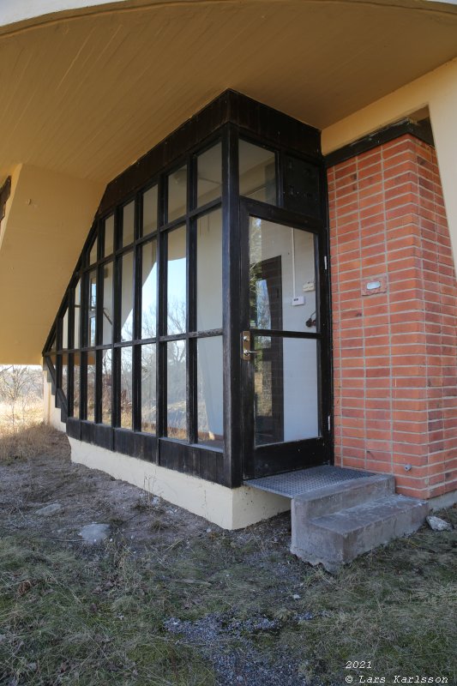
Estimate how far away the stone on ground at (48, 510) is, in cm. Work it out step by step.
Edges: (37, 514), (61, 504)
True size ≈ 19.8 cm
Apparent size = √((61 - 37)² + (514 - 504)²) = 26 px
Focal length ≈ 430 px
Distance = focal length × true size / apparent size = 430 × 19.8 / 26 = 327.5 cm
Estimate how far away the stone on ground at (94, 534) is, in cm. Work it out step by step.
Edges: (79, 534), (109, 527)
True size ≈ 20.4 cm
Apparent size = √((109 - 79)² + (534 - 527)²) = 31 px
Distance = focal length × true size / apparent size = 430 × 20.4 / 31 = 283.0 cm
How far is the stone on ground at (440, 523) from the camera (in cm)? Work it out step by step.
Edges: (426, 520), (451, 529)
True size ≈ 16.0 cm
Apparent size = √((451 - 426)² + (529 - 520)²) = 27 px
Distance = focal length × true size / apparent size = 430 × 16.0 / 27 = 254.8 cm
